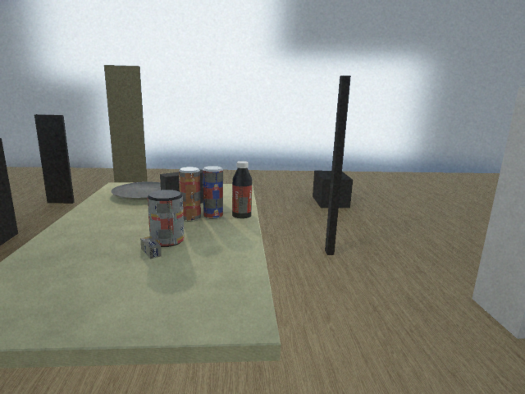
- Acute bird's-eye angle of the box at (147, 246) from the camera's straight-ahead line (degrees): 36
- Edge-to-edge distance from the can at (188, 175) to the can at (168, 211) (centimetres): 8.8
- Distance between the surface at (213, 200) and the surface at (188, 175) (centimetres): 9.5
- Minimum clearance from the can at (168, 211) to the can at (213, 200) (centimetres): 12.6
